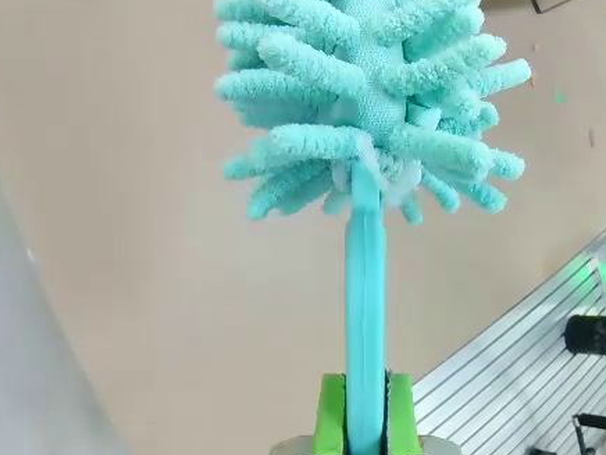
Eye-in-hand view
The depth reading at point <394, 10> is 10 cm.
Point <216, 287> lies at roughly 47 cm from the camera.
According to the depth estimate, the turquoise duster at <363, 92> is 10 cm from the camera.
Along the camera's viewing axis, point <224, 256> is 48 cm out.
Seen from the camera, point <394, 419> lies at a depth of 12 cm.
